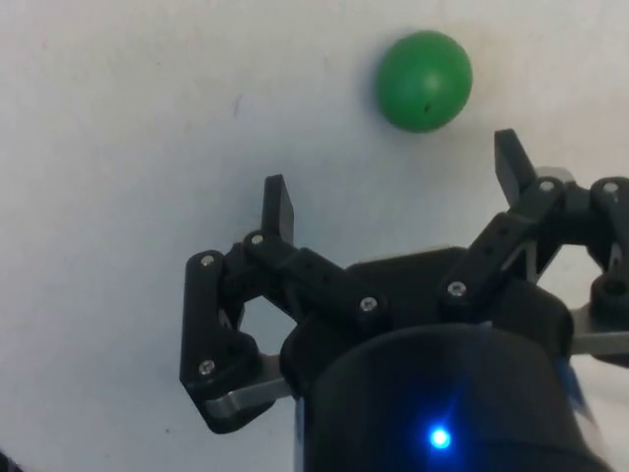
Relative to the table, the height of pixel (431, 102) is 4.1 cm.
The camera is 28.2 cm above the table.
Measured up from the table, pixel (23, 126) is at 0.0 cm.
